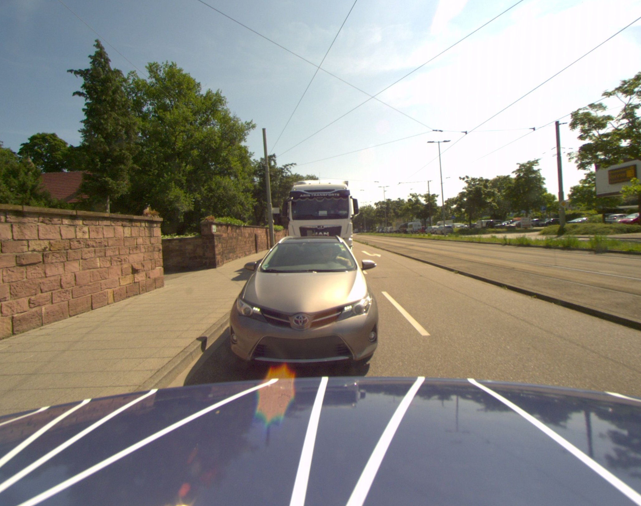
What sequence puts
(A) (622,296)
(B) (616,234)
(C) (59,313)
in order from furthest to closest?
(B) (616,234) → (A) (622,296) → (C) (59,313)

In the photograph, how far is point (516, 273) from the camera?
9096 mm

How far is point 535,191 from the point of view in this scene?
37.9 meters

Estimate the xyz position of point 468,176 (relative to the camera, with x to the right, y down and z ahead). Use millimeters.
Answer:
(23869, -12309, 44771)

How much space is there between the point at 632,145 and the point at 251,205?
31.6 metres

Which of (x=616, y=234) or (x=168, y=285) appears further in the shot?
(x=616, y=234)

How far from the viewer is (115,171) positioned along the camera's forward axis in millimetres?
14763

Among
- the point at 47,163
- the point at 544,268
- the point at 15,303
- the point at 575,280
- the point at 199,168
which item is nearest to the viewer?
the point at 15,303

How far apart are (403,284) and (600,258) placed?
8570mm

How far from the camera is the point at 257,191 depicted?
3624cm

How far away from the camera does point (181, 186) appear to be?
25832 millimetres

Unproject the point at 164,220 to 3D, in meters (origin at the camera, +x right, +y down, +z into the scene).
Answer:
(-23.29, -5.00, 42.71)

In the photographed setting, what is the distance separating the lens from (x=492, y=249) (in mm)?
16619

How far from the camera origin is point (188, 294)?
794 centimetres

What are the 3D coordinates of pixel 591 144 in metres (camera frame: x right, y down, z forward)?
(17.51, -7.04, 17.68)

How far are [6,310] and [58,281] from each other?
2.78 ft

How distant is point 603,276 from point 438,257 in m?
7.10

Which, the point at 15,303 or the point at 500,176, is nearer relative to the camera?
the point at 15,303

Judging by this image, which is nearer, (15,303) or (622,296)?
(15,303)

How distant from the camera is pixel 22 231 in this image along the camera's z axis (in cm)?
451

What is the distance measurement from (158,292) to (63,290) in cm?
293

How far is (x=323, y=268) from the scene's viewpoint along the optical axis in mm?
4986

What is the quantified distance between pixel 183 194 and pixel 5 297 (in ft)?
69.6
